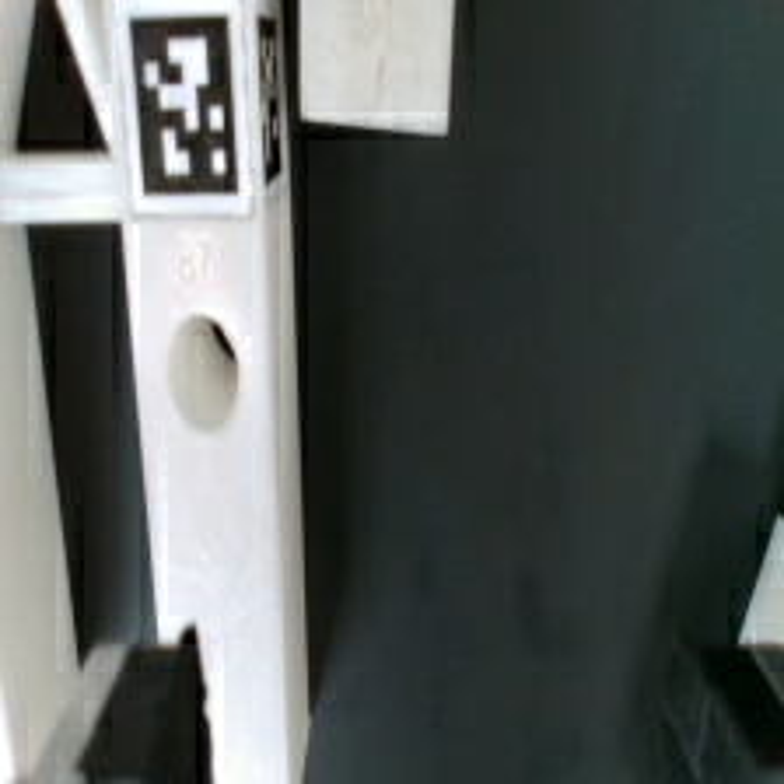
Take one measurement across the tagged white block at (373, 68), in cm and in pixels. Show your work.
True size: about 3.0 cm
Opposite edges: (302, 68), (449, 68)
Size in the image = 449 - 302 = 147 px
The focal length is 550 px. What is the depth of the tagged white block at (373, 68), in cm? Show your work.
Depth = focal length * true size / size in the image = 550 * 3.0 / 147 = 11.2 cm
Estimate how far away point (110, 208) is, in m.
0.129
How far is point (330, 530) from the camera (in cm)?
16.5
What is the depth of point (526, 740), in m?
0.178
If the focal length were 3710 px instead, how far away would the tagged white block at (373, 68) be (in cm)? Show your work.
Depth = focal length * true size / size in the image = 3710 * 3.0 / 147 = 75.7 cm
